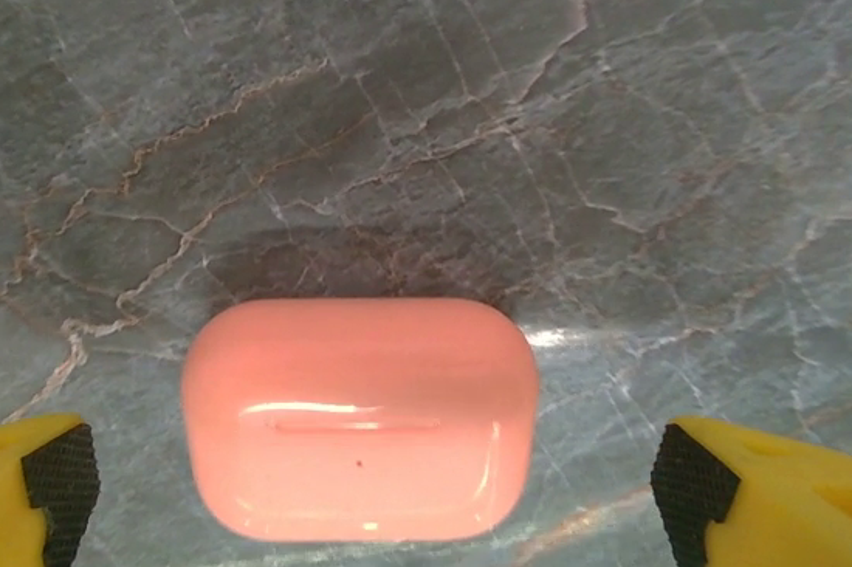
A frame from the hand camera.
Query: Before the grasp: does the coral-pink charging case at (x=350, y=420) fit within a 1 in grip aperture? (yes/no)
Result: No
